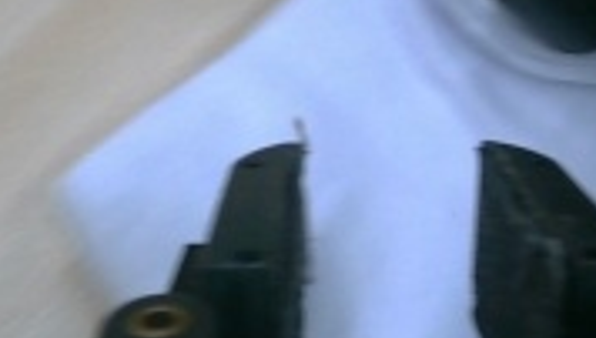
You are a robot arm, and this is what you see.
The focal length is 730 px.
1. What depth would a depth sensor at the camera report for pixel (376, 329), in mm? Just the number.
143
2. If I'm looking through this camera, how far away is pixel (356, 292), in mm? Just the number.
147
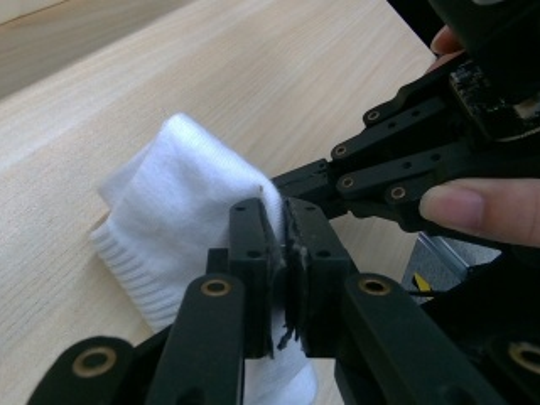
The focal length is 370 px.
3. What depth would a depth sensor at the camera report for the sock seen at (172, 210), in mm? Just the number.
99
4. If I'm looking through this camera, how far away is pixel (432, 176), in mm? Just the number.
133
